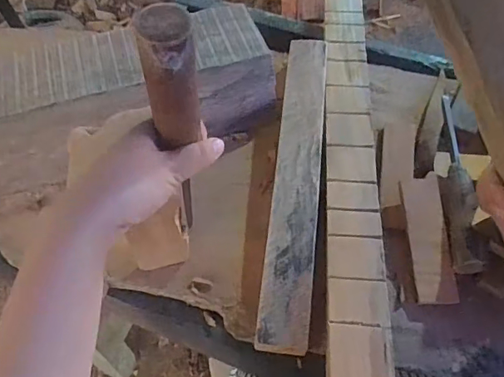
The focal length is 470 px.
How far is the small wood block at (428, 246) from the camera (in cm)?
50.8
